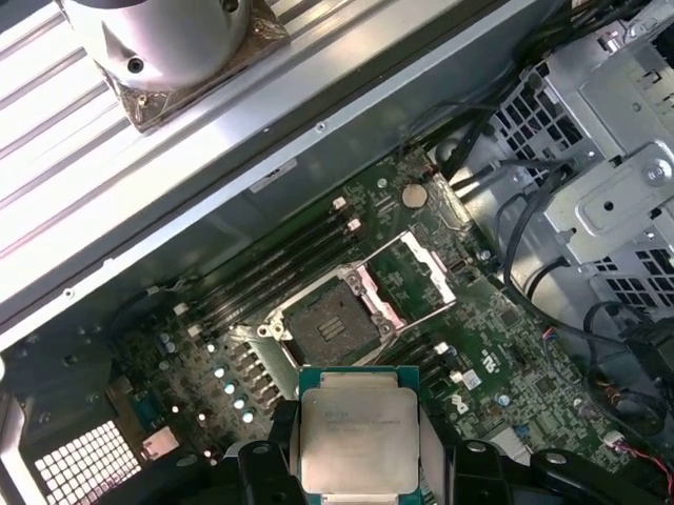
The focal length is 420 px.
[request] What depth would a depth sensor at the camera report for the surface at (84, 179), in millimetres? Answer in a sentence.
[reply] It's roughly 370 mm from the lens.
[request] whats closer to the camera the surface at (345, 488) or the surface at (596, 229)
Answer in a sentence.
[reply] The surface at (345, 488) is closer.
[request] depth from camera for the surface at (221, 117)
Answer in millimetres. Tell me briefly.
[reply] Roughly 371 mm from the viewpoint.
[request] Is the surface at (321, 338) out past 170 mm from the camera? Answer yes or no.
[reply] Yes
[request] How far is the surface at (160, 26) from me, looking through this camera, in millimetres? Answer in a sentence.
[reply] The camera is 299 mm from the surface at (160, 26).
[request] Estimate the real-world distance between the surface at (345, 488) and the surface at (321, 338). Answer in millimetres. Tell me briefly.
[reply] About 180 mm, straight-line.
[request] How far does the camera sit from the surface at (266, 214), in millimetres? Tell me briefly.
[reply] Close to 291 mm.
